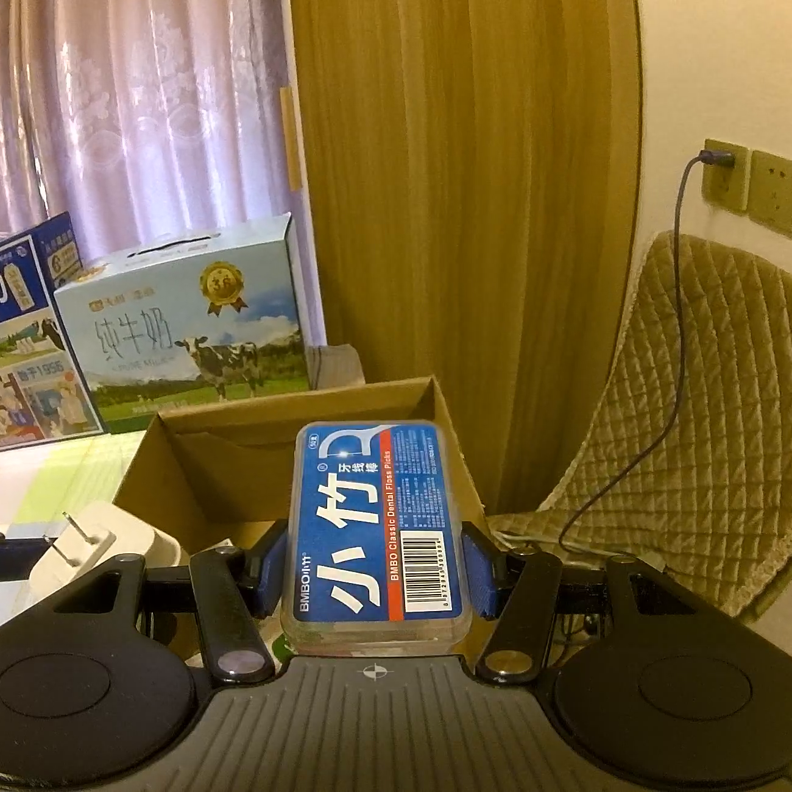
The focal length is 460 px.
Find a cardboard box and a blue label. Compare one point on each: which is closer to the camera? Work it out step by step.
Cardboard box: at (187, 320), depth ~ 44.5 cm
Blue label: at (376, 557), depth ~ 11.8 cm
Depths: 11.8 < 44.5
Answer: blue label
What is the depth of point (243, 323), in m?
0.456
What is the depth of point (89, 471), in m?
0.463
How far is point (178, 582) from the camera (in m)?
0.084
